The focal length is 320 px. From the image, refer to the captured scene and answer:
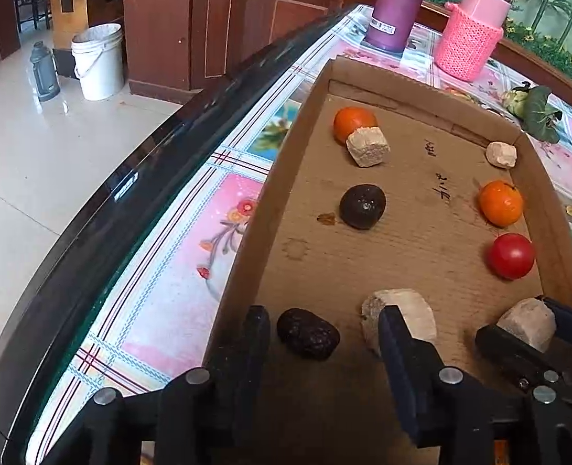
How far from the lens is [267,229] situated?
159mm

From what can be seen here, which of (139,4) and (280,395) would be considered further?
(139,4)

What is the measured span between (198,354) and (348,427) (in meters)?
0.073

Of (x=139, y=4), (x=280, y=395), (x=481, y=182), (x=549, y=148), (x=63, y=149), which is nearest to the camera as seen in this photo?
(x=280, y=395)

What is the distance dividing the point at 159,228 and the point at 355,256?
0.110 meters

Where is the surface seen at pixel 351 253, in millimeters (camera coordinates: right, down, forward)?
(36, 12, 174)

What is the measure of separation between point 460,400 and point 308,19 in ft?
4.609

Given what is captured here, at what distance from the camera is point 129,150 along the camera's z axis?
4.161ft

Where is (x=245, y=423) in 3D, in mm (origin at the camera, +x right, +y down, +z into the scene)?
(-12, 49, 73)

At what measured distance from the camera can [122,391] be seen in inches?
4.63

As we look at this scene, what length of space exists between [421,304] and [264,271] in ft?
0.256

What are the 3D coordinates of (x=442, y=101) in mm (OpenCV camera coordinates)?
(141, -121, 253)

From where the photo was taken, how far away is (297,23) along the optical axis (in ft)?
3.782

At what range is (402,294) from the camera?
5.23 inches

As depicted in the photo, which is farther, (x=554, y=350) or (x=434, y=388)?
(x=554, y=350)

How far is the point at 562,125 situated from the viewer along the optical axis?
1.290 ft

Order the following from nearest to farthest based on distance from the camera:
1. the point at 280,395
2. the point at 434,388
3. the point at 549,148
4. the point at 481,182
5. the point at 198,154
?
the point at 434,388
the point at 280,395
the point at 198,154
the point at 481,182
the point at 549,148

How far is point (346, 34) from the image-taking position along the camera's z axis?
1.284 ft

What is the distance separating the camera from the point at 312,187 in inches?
7.92

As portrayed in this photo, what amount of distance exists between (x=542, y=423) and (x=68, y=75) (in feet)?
7.775

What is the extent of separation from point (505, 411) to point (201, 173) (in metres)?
0.197

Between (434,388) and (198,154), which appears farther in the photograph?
(198,154)

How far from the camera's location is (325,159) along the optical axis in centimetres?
21.9
